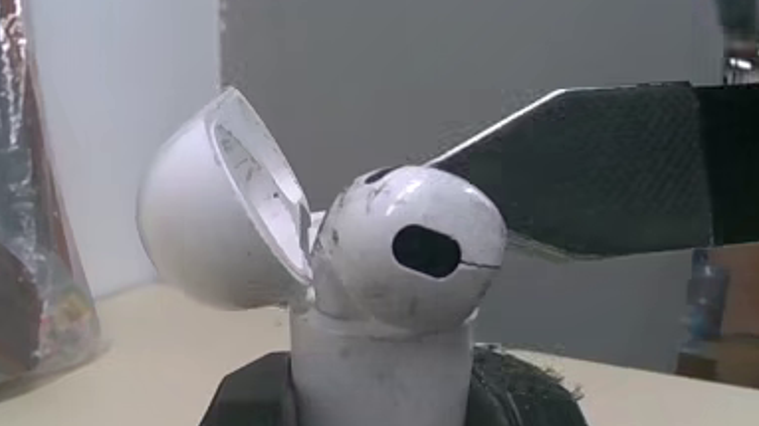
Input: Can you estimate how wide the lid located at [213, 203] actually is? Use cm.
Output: 1.8 centimetres
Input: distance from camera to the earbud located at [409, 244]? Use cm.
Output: 7.1 centimetres
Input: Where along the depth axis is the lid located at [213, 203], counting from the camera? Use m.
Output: 0.076 metres
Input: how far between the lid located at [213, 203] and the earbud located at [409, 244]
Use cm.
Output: 2.0 centimetres
